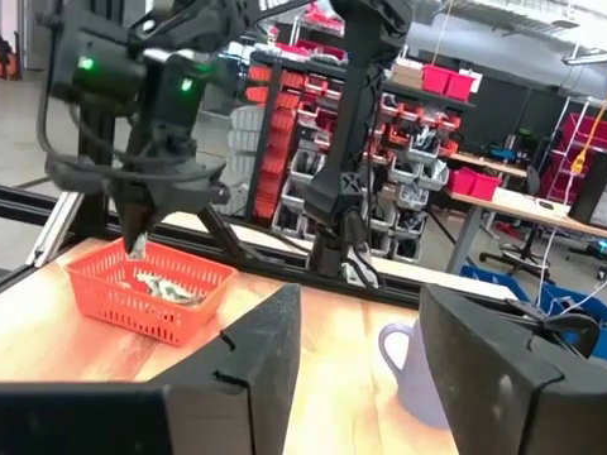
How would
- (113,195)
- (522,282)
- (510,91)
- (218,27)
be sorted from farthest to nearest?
(510,91)
(522,282)
(113,195)
(218,27)

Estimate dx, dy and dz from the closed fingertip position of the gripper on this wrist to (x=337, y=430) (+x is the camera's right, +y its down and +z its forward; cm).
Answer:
(1.6, 16.7, 26.4)

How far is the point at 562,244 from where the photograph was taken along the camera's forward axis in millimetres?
4278

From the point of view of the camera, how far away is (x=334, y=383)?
0.43 metres

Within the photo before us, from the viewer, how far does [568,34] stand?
4.18 meters

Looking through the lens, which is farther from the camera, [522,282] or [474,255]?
[474,255]

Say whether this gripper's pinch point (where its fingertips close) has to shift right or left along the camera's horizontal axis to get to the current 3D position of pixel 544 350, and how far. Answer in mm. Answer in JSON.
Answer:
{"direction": "right", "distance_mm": 25}

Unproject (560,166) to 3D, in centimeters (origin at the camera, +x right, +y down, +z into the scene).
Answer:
(269.8, -64.2, 416.1)

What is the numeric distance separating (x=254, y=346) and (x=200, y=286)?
46.2cm

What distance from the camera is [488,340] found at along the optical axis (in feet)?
0.23

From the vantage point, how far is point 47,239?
1.758ft

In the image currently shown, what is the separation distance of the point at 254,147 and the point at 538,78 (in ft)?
11.97

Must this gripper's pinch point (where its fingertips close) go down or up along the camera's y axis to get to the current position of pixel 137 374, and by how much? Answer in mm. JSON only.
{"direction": "down", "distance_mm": 119}

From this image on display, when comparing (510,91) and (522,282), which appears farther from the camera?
(510,91)

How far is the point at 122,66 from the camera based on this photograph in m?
0.36

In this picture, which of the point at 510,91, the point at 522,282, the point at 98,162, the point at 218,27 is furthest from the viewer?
the point at 510,91

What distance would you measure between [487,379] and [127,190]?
0.40 meters

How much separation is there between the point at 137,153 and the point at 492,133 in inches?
188.30

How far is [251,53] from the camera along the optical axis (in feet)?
8.13

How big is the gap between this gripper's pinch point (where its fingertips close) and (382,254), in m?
2.23

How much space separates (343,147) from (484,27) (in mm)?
4801

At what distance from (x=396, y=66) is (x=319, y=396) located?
197.4 cm

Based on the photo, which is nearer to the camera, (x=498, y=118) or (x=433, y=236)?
(x=433, y=236)

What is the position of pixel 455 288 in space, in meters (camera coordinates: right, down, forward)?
(0.268, 0.108, 0.708)

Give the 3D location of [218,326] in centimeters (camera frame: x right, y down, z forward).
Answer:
(-9.9, 11.6, 48.2)

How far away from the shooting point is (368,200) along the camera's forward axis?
0.63m

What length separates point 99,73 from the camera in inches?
13.61
